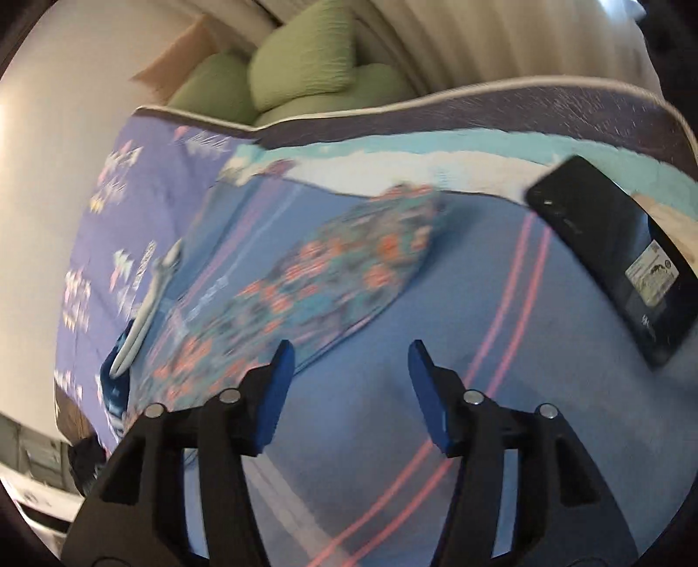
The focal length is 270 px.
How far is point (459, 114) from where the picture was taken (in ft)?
0.82

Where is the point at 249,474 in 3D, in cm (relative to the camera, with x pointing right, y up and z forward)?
(-6.7, -13.2, 13.4)

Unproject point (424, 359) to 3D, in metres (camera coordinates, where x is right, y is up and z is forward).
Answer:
(0.029, -0.032, 0.098)

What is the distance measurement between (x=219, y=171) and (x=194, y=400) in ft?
2.38

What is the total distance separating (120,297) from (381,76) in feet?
3.61

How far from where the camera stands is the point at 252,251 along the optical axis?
291 millimetres

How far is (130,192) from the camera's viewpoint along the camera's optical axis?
74.2 centimetres

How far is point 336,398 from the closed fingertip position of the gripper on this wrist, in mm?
37

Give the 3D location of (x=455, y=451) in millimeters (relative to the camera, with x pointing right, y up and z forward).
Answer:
(31, -50, 61)

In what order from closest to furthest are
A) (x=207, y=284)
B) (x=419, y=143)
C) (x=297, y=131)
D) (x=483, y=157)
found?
(x=483, y=157), (x=419, y=143), (x=207, y=284), (x=297, y=131)

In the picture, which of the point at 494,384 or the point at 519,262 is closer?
the point at 494,384

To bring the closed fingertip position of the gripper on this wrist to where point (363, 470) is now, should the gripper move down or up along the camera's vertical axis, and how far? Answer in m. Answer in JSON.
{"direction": "down", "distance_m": 0.062}

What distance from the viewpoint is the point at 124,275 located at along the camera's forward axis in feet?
2.30

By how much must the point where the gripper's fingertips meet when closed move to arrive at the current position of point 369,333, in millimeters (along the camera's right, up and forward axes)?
(11, 2, 32)

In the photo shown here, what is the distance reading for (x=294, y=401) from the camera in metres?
0.15

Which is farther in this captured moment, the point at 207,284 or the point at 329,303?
the point at 207,284

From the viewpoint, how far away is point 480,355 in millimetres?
120

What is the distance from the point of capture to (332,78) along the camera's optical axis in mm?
546

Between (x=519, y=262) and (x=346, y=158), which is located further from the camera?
(x=346, y=158)

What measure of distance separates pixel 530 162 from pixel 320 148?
1.011 ft

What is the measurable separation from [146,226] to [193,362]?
784 mm

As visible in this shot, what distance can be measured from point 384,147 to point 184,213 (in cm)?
68.6

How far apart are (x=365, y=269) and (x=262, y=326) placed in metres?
0.10

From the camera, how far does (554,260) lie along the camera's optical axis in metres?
0.12

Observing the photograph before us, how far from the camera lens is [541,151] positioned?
0.522ft

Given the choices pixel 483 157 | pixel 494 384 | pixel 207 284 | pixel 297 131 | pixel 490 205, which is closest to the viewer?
pixel 494 384

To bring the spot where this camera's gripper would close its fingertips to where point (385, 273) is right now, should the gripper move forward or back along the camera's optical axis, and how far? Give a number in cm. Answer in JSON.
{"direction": "forward", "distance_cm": 4.9}
